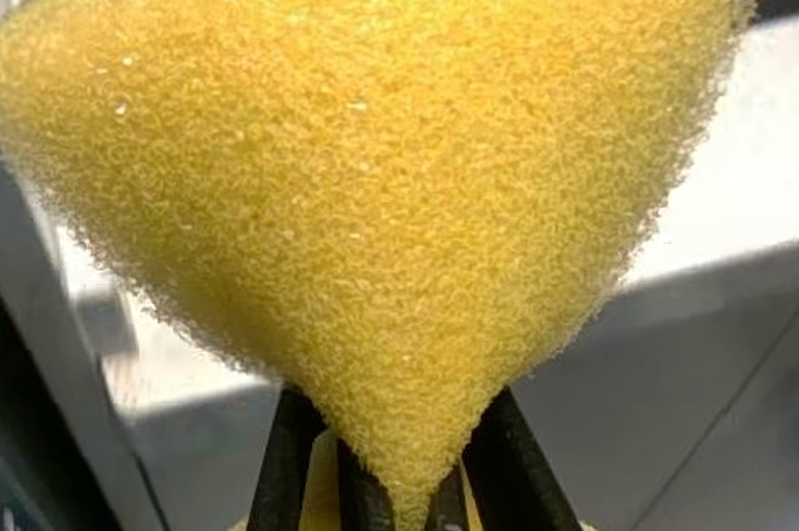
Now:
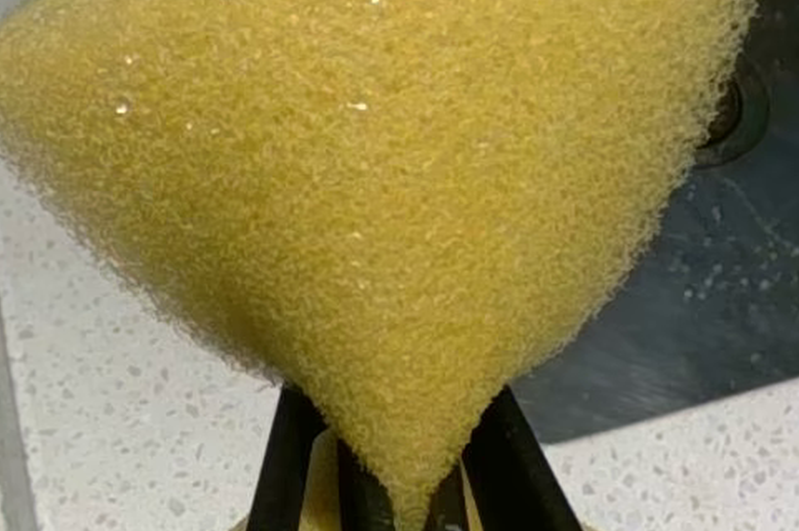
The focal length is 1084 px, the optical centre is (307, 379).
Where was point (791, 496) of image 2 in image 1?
[714, 118]
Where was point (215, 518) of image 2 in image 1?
hidden
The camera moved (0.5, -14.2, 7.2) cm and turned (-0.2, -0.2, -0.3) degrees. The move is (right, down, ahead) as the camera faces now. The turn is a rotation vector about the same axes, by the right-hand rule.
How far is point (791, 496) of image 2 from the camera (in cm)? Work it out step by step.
In image 1: (714, 118)
Lens distortion: small
With the camera's turn undone = (714, 118) rotated by (0.2, 0.2, 0.3) degrees = (720, 116)
Shift in y = 116 − 496 = -380 px
Pixels from centre = 116 − 379 = -263 px
Depth = (focal length × move down − pixels from centre × move ahead) ÷ shift = (1084 × (-14.2) − (-263) × 7.2) ÷ (-380) = (-15392.8 − (-1893.6)) ÷ (-380) = -13499.2 ÷ (-380) = 35.5 cm
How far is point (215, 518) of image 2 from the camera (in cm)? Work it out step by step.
In image 1: hidden, so can't triangulate
Estimated depth ≈ 36.6 cm
